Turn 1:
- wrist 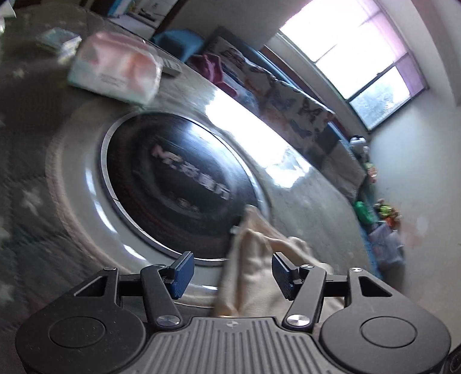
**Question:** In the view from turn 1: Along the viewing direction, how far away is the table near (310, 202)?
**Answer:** 487 millimetres.

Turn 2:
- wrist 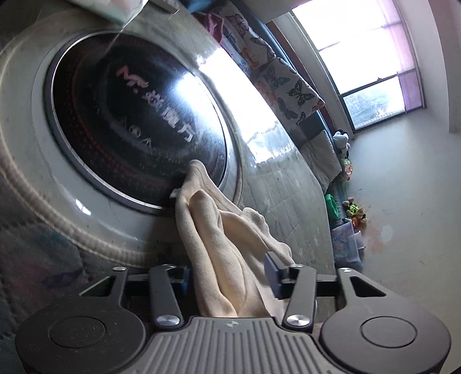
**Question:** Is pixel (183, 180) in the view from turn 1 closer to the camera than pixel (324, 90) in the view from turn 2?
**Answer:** Yes.

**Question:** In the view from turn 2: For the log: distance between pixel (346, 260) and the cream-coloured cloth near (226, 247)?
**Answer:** 2102 millimetres.

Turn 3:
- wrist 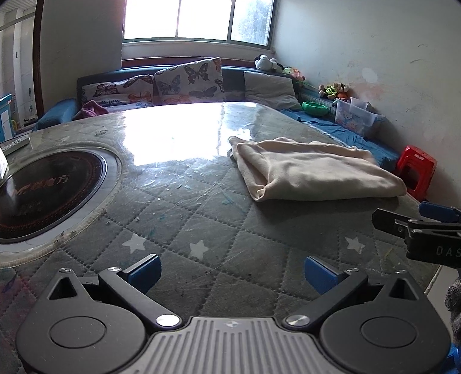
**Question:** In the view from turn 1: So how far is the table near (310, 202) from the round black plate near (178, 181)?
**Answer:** 334 millimetres.

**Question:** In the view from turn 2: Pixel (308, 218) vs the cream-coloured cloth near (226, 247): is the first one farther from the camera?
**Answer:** Yes.

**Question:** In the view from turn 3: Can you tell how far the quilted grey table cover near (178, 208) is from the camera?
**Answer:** 238 millimetres.

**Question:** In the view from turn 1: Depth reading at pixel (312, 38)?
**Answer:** 2139 millimetres.

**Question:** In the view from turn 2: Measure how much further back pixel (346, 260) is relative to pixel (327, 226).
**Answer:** 1180 millimetres.

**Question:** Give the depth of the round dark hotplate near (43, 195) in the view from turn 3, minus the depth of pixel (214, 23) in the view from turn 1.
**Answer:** -1288 millimetres.

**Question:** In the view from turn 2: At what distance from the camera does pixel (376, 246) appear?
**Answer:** 1926 millimetres.

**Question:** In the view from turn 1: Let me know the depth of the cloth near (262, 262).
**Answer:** 239 millimetres.

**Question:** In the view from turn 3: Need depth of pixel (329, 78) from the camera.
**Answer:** 2175 millimetres.

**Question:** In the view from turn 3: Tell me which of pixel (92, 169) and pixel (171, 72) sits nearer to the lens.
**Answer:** Pixel (92, 169).

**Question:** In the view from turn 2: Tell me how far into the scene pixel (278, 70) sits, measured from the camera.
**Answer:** 1625 millimetres.

